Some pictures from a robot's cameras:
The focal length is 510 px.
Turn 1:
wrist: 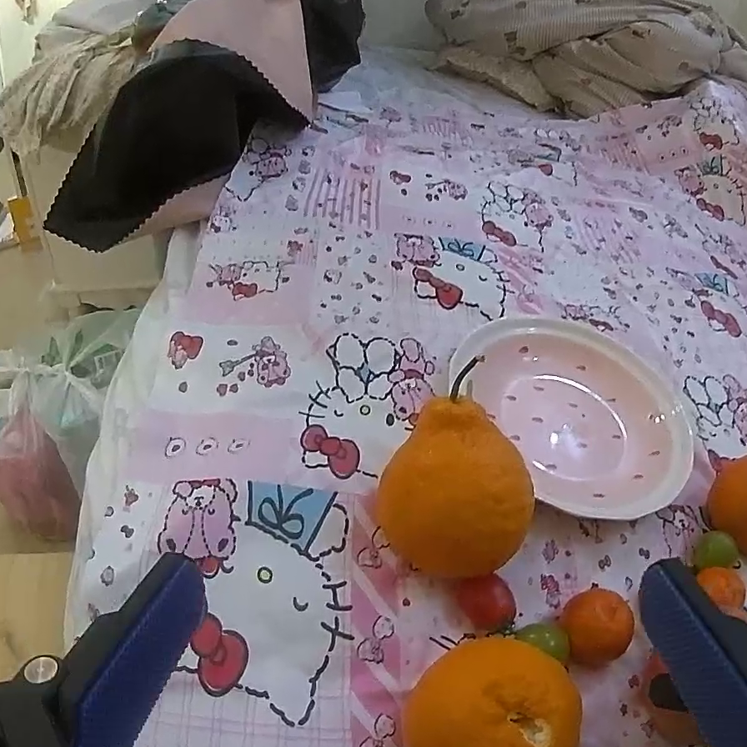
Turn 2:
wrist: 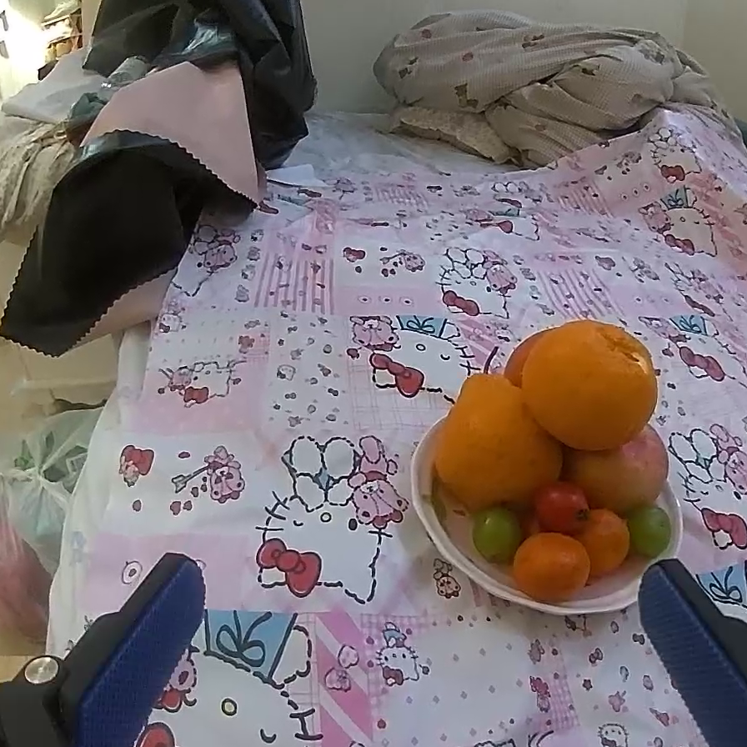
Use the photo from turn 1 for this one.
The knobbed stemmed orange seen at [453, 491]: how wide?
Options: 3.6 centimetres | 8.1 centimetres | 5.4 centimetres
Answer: 8.1 centimetres
